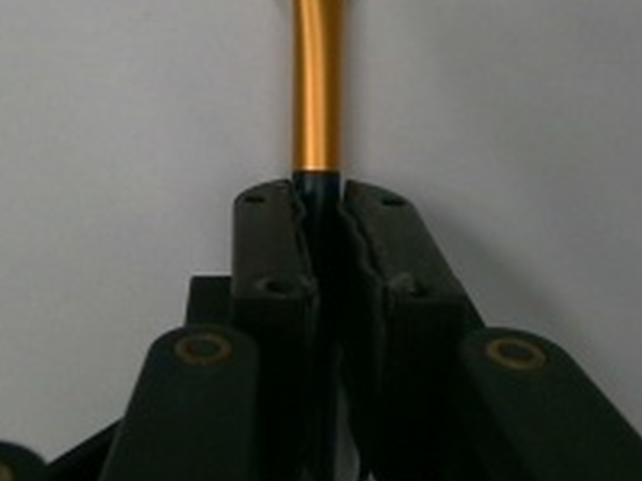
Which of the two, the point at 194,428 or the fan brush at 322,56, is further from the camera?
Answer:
fan brush at 322,56
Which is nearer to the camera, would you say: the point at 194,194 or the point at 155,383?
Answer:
point at 155,383
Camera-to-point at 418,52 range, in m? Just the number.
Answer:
0.110
